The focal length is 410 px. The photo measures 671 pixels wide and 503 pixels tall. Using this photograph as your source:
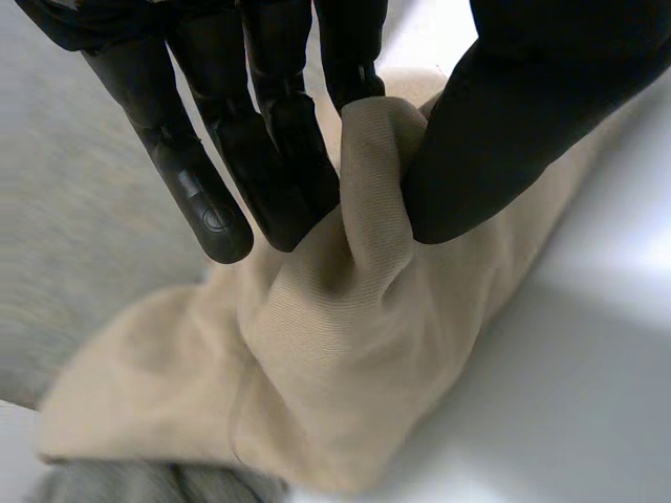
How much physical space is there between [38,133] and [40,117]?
1.8 centimetres

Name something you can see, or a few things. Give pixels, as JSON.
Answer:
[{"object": "tan garment", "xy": [336, 367]}]

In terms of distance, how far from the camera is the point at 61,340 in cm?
49.5

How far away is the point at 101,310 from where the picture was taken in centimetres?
50.8

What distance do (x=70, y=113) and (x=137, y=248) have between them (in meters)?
0.171

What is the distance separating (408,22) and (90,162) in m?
0.462

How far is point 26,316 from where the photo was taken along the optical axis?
478 mm

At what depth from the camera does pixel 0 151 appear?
0.449 m

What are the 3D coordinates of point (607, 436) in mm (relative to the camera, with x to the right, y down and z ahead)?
(100, 67, 150)

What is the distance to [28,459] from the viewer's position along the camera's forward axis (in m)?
0.420

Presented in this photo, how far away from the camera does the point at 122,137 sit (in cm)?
49.2

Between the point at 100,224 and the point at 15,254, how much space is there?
93mm

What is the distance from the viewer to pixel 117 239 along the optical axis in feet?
1.657

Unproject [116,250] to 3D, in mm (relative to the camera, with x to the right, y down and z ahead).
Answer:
(-272, -5, 506)

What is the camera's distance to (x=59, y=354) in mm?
496
